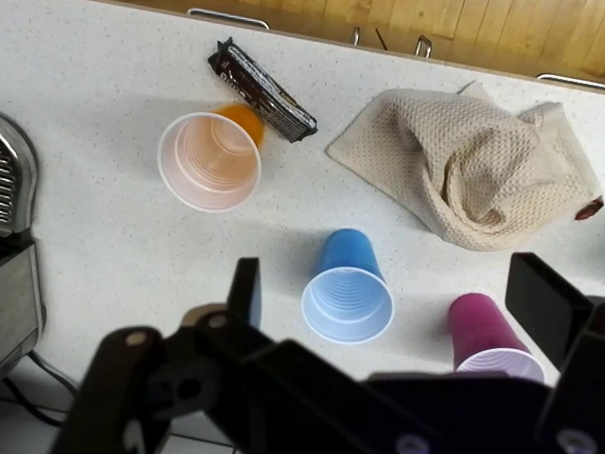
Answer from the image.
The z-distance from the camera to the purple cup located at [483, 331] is 20.0 inches.
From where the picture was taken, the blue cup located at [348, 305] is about 19.1 inches away.
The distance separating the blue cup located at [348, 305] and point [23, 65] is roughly 17.1 inches.
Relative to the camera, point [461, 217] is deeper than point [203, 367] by 14.1 inches.
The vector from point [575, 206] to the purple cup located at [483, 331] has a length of 6.5 inches.
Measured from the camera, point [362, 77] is 18.2 inches away.
